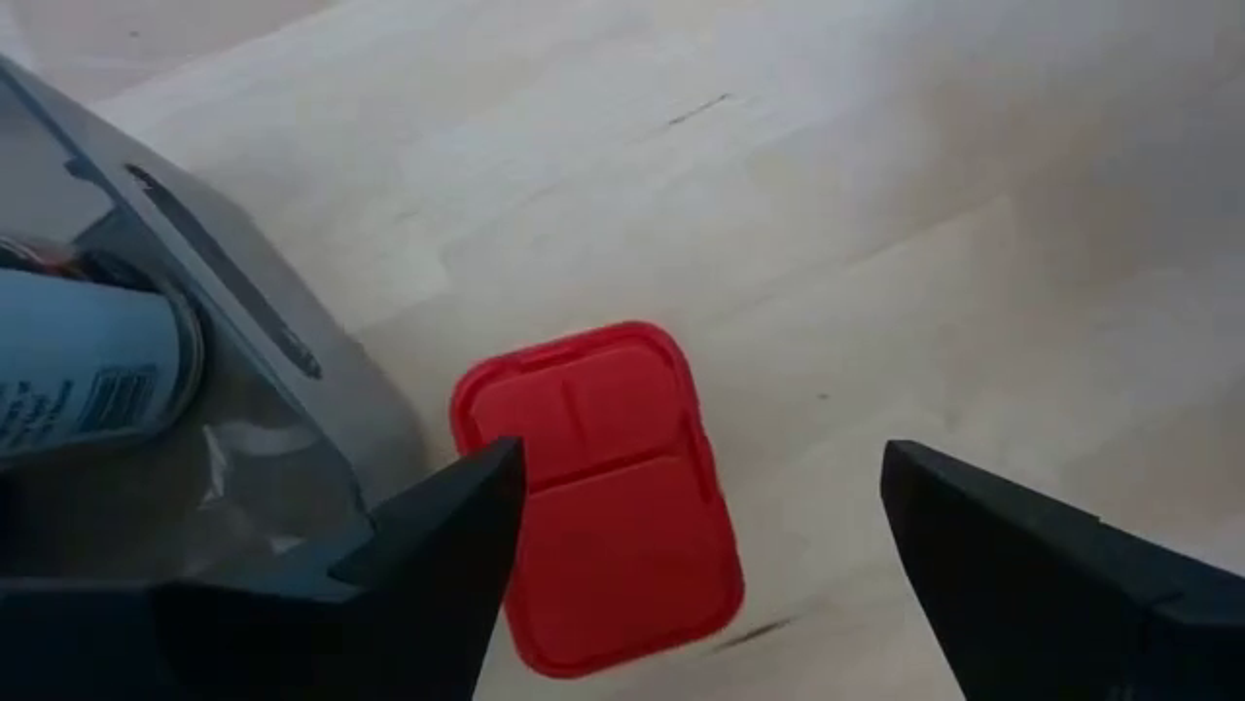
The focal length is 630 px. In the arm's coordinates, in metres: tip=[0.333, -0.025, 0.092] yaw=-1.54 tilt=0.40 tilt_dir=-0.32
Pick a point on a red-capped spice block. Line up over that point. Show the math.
Red-capped spice block: at (629, 577)
Spot straight below the gripper: (667, 455)
Gap right in the image ≈ -0.008 m
Gap up in the image ≈ -0.024 m
Image right, in the arm's axes = (cos(yaw), sin(yaw)) = (cos(-1.54), sin(-1.54)) = (0.031, -1.000)
Image up, in the arm's axes = (-sin(yaw), cos(yaw)) = (1.000, 0.031)
Move = gap right × image right + gap up × image up = -0.008 × (0.031, -1.000) + (-0.024) × (1.000, 0.031) = (-0.024, 0.007) m
Goal = tip + move = (0.333, -0.025) + (-0.024, 0.007) = (0.309, -0.018) m
Length of the move = √((-0.024)² + 0.007²) = 0.025 m
Lined up before moving (within 0.02 m)? 0.025 ≥ 0.02, so no
